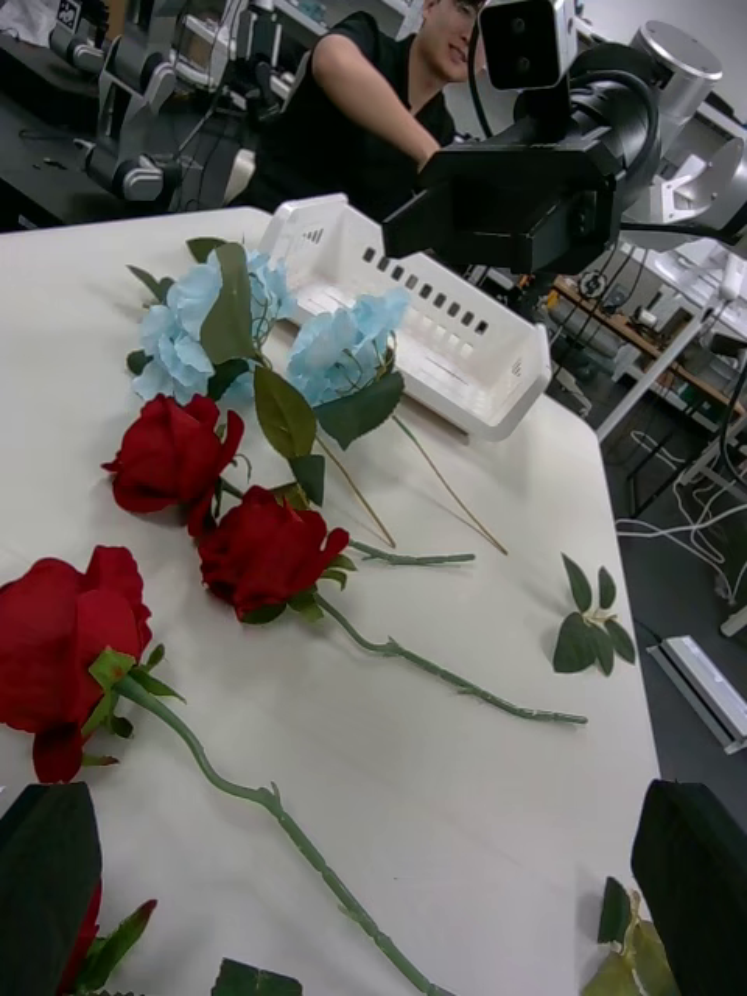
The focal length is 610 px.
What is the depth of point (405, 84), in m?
1.403
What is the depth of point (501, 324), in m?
0.914
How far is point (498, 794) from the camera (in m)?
0.372
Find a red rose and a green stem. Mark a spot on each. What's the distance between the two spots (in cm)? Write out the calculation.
Red rose: at (167, 455), depth ≈ 37.5 cm
Green stem: at (389, 648), depth ≈ 41.5 cm
Offset across the image ≈ 18.9 cm
Depth offset = 41.5 - 37.5 = 4.0 cm
Total distance = √(offset across the image² + depth offset²) = √(18.9² + 4.0²) = 19.3 cm
